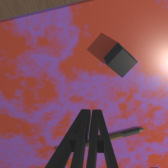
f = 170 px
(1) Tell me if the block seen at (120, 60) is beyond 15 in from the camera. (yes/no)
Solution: No
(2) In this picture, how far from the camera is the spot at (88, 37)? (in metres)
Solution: Approximately 0.209 m
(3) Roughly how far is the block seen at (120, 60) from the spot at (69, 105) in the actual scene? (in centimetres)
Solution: Approximately 10.2 cm
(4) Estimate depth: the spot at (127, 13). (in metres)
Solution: Approximately 0.196 m
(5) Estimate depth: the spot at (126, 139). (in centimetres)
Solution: Approximately 28.9 cm
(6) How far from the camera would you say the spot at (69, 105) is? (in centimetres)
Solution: Approximately 25.2 cm
